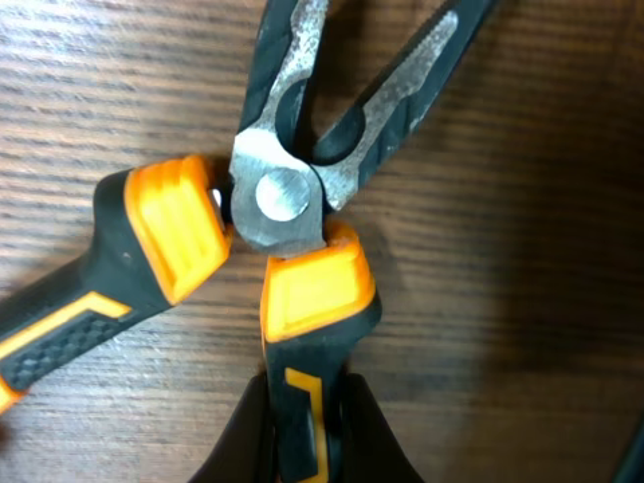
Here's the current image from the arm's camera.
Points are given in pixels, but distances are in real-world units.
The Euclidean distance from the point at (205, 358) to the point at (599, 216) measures 3.3 inches.
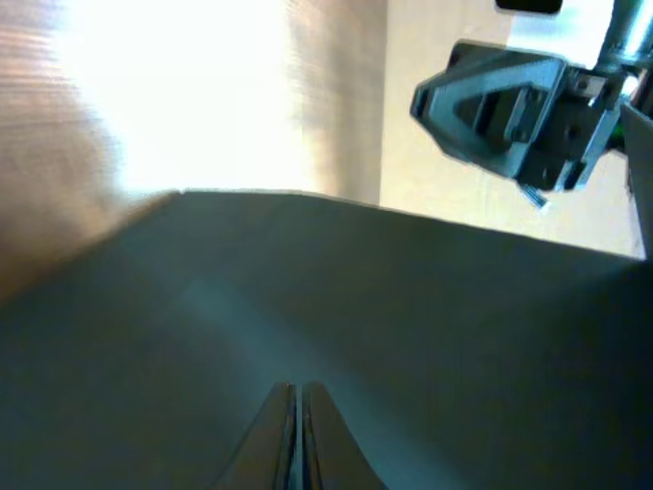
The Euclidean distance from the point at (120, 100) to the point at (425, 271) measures 6.8 inches.
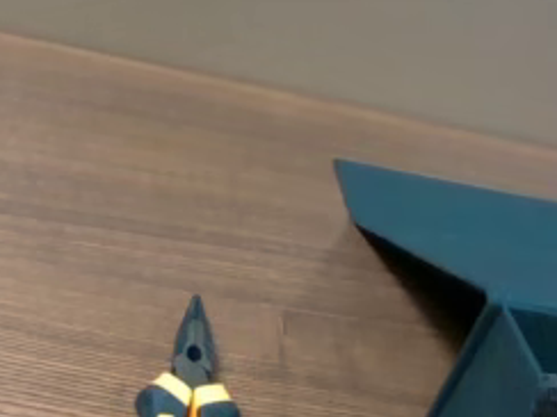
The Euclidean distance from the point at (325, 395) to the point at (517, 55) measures 15.6 inches.
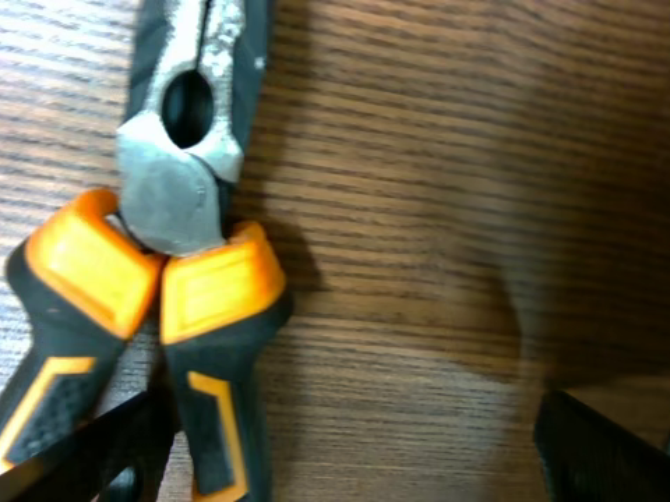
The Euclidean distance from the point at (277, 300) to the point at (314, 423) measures 1.6 inches.
